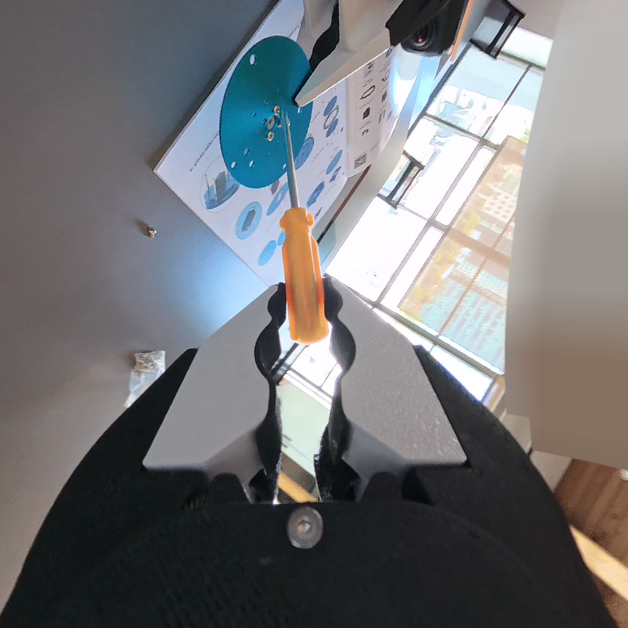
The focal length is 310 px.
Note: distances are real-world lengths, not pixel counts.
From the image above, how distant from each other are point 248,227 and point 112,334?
0.513ft

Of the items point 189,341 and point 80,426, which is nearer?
point 80,426

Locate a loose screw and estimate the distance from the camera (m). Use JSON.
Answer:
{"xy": [150, 231], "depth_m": 0.205}

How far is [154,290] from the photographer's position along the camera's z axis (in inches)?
9.58

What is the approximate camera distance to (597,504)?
2.436 meters

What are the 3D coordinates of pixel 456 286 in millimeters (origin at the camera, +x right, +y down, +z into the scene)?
(1646, -326, 3596)

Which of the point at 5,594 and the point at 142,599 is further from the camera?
the point at 5,594

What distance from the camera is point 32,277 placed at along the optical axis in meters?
0.158

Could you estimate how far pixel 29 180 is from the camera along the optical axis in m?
0.135

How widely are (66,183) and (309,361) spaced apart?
141.93 inches

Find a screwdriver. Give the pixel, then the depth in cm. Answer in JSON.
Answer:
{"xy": [302, 278], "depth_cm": 14.1}

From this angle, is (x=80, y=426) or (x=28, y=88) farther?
(x=80, y=426)

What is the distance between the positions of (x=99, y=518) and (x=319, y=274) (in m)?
0.114

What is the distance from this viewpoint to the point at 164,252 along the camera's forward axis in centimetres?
23.0

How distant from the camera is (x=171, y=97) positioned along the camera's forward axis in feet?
0.553

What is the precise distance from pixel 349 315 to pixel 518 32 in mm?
5444

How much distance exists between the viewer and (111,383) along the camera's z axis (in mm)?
262

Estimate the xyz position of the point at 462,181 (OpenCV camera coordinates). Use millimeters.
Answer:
(1810, -1628, 3801)

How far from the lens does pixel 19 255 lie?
147 mm

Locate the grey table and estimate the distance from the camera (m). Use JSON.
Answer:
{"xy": [41, 123], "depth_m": 0.127}
